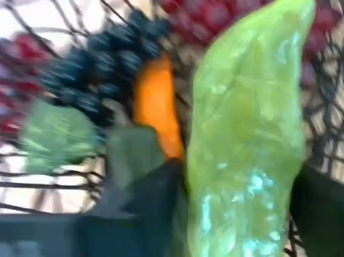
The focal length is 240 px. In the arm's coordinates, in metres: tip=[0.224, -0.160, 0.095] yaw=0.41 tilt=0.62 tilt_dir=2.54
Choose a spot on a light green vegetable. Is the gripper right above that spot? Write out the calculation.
Light green vegetable: pixel (245, 140)
Where the gripper would land: (230, 166)
Offset right in the image ≈ 0.012 m
Offset up in the image ≈ 0.010 m
Image right, in the arm's axes = (cos(yaw), sin(yaw)) = (cos(0.41), sin(0.41)) = (0.917, 0.399)
Image up, in the arm's axes = (-sin(yaw), cos(yaw)) = (-0.399, 0.917)
Move = offset right * image right + offset up * image up = 0.012 * (0.917, 0.399) + 0.010 * (-0.399, 0.917) = (0.007, 0.014) m
Goal = tip + move = (0.224, -0.160) + (0.007, 0.014) = (0.231, -0.146) m
Distance to move = sqrt(0.007^2 + 0.014^2) = 0.016 m
Lined up (within 0.02 m)? 0.016 < 0.02, so yes
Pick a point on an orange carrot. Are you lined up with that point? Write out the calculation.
Orange carrot: pixel (155, 103)
Where the gripper would land: (230, 166)
Offset right in the image ≈ -0.067 m
Offset up in the image ≈ 0.046 m
Image right, in the arm's axes = (cos(yaw), sin(yaw)) = (cos(0.41), sin(0.41)) = (0.917, 0.399)
Image up, in the arm's axes = (-sin(yaw), cos(yaw)) = (-0.399, 0.917)
Move = offset right * image right + offset up * image up = -0.067 * (0.917, 0.399) + 0.046 * (-0.399, 0.917) = (-0.080, 0.015) m
Goal = tip + move = (0.224, -0.160) + (-0.080, 0.015) = (0.144, -0.145) m
Distance to move = sqrt((-0.080)^2 + 0.015^2) = 0.081 m
Lined up (within 0.02 m)? 0.081 >= 0.02, so no
